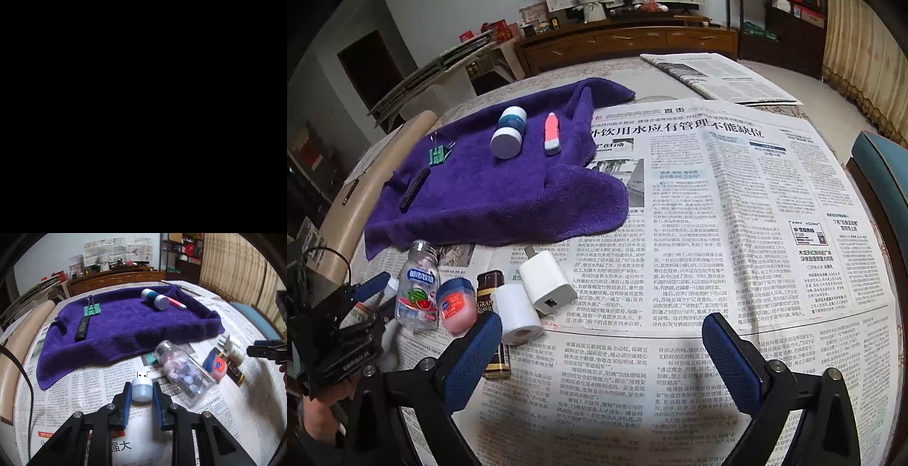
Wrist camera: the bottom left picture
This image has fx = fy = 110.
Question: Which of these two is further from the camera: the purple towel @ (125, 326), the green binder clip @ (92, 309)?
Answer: The green binder clip.

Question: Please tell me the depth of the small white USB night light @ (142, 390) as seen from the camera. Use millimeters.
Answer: 105 millimeters.

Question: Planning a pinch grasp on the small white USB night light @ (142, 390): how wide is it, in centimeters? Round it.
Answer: 2 centimeters.

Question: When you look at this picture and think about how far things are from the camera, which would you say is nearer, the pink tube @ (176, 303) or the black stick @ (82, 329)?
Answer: The black stick.

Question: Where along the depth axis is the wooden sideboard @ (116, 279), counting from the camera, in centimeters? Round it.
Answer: 156 centimeters.

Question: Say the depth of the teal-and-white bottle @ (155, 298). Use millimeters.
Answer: 221 millimeters.

